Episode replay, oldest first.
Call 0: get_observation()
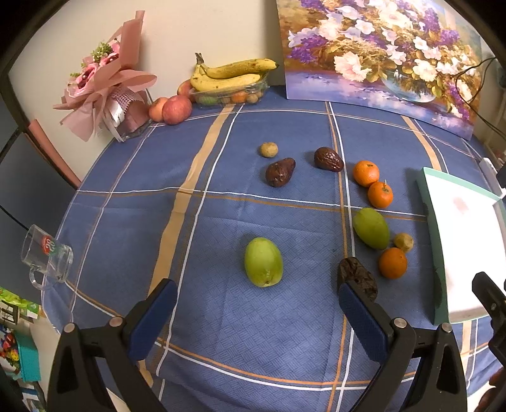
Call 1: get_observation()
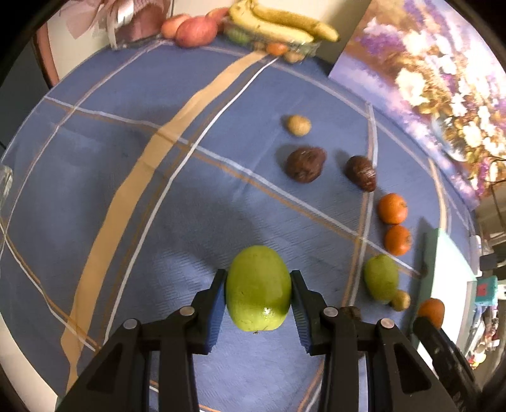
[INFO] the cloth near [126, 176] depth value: 0.145 metres
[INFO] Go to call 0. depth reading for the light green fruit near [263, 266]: 0.176 metres
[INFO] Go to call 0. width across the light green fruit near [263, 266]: 0.037 metres
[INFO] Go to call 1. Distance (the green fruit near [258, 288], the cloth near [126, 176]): 0.150 metres
